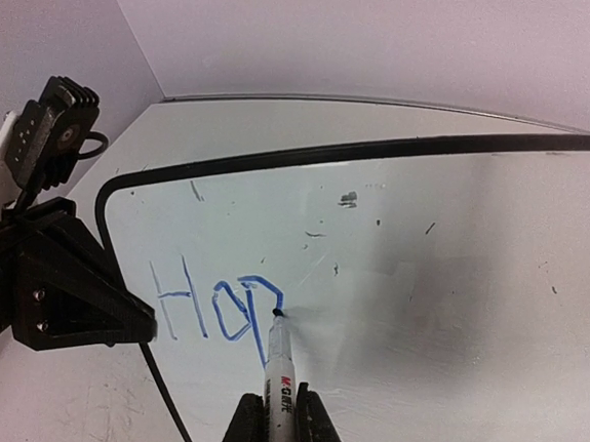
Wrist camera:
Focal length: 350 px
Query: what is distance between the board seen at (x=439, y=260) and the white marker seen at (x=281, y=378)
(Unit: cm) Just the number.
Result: 6.7
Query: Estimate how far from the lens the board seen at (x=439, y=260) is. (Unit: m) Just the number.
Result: 0.118
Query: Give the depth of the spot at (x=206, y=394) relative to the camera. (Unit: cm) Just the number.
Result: 16.8
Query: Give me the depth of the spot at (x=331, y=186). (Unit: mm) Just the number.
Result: 115
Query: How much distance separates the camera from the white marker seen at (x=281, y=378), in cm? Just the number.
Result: 10.1
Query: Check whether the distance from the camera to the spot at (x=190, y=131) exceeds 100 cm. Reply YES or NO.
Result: NO
